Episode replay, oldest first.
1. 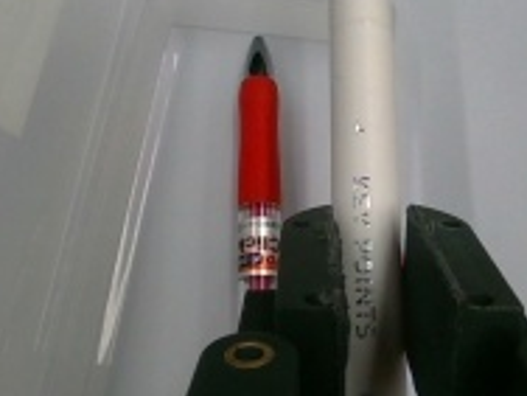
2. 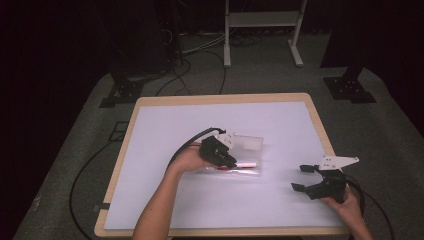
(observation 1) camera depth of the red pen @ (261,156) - 17 cm
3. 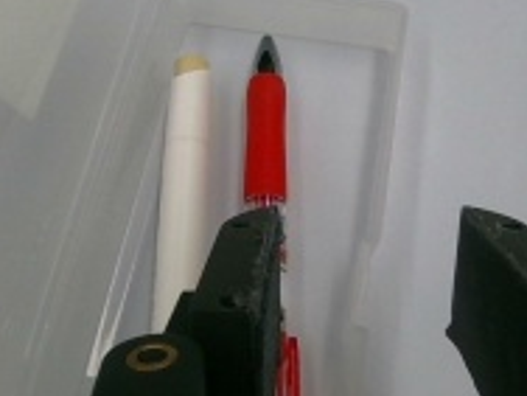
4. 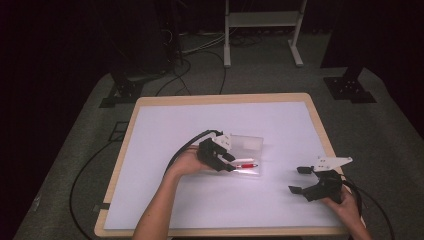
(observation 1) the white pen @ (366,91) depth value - 10 cm
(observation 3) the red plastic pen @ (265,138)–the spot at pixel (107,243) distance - 5 cm
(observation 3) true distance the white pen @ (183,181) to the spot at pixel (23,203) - 4 cm
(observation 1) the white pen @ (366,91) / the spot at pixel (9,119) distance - 9 cm
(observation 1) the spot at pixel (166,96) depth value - 19 cm
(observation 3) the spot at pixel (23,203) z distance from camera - 15 cm
